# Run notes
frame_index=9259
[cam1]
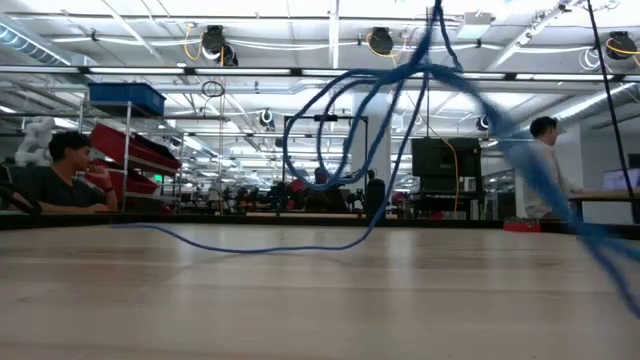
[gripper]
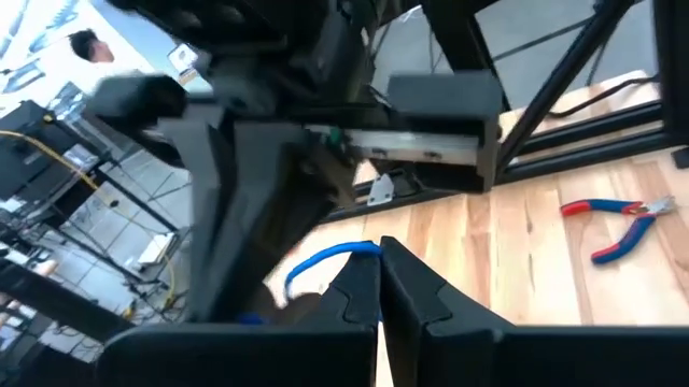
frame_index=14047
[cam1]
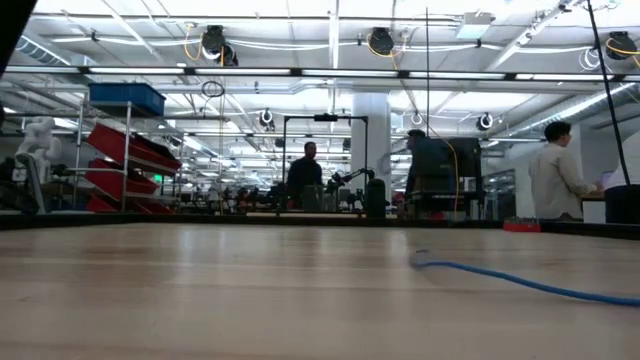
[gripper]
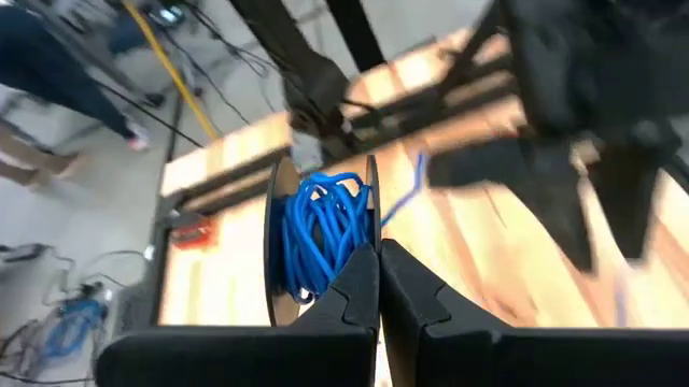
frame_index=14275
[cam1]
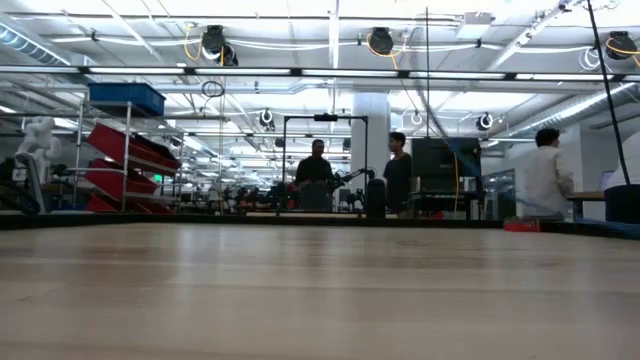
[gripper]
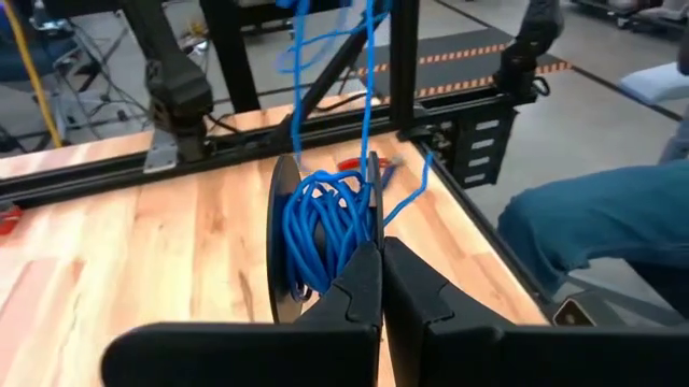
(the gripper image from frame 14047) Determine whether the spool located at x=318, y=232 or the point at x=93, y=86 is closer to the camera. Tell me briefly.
Going with the spool located at x=318, y=232.
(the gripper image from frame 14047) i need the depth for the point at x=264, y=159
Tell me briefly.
Close to 2.0ft.
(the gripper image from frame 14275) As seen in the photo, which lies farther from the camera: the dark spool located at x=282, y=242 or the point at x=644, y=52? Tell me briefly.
The point at x=644, y=52, I'd say.
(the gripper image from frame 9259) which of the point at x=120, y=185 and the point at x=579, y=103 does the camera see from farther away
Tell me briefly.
It's the point at x=120, y=185.
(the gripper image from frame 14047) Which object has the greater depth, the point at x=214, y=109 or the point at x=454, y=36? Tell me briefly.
The point at x=214, y=109 is the more distant one.
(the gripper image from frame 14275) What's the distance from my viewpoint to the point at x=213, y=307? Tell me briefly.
It's 1.3ft away.
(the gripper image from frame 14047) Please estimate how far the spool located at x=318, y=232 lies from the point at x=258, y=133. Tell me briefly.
Straight line: 2.0ft.
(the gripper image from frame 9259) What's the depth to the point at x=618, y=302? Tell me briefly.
It's about 1.1ft away.
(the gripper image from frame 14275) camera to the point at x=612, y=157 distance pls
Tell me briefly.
It's 5.8ft away.
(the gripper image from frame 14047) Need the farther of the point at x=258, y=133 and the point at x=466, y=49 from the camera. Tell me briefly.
I'd go with the point at x=258, y=133.
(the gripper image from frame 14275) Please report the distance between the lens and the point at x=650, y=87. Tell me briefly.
2.4ft from the camera.
